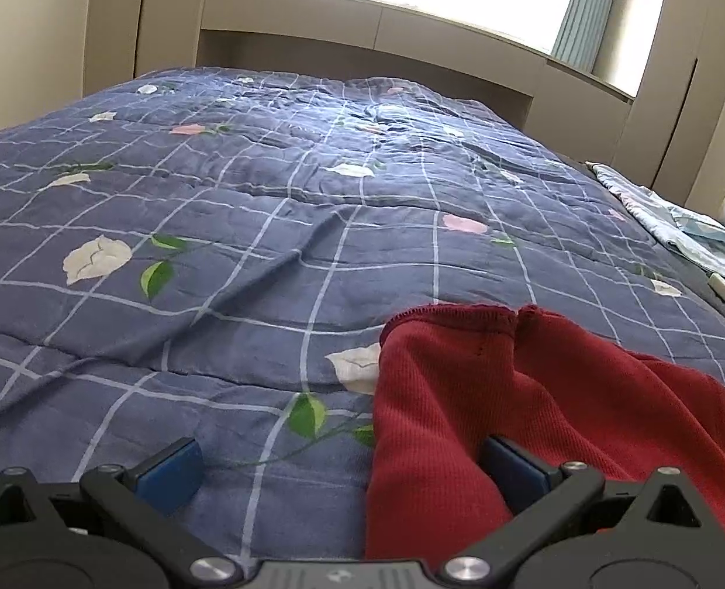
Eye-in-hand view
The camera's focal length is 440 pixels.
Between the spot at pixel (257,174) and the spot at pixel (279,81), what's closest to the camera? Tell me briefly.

The spot at pixel (257,174), I think.

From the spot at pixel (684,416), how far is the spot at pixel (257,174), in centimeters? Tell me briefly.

Around 38.9cm, point to point.

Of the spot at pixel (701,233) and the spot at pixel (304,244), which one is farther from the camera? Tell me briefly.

The spot at pixel (701,233) is further.

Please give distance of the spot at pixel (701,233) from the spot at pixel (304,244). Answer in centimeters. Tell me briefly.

108.9cm

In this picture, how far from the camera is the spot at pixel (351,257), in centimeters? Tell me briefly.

I'd say 29.6cm.

